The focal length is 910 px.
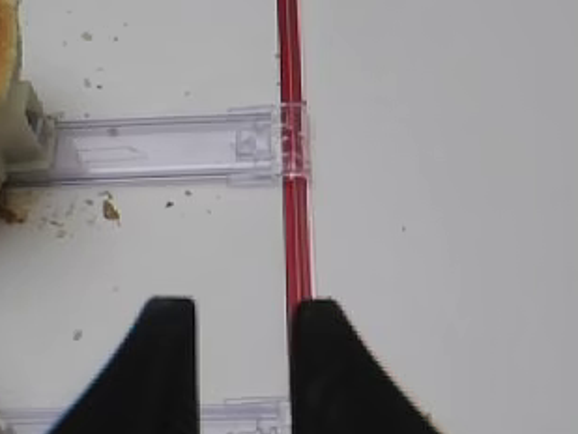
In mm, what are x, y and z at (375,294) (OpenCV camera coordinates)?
(33, 30, 362)

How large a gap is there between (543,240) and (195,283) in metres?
0.140

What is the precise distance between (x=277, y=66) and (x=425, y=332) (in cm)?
14.2

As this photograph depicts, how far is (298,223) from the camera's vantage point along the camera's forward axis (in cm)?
37.9

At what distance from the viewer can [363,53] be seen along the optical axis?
0.422 m

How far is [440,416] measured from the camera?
321mm

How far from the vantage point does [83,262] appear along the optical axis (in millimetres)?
375

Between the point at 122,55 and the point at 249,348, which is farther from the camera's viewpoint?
the point at 122,55

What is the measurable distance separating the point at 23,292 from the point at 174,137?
0.302 ft

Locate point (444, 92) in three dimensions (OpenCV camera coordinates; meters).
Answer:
(0.070, -0.056, 0.409)

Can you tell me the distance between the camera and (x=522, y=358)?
35.0 cm

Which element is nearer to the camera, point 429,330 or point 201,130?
point 429,330

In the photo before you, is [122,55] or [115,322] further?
[122,55]

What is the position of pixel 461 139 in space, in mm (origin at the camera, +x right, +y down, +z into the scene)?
(74, -34, 397)

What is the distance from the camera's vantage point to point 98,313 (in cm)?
36.5

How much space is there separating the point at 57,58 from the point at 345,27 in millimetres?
139

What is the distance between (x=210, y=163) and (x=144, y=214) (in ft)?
0.118

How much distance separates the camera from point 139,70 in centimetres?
42.0

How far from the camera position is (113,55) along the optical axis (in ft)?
1.397

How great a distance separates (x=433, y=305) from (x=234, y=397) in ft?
0.272

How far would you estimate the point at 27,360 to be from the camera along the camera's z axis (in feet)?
1.169
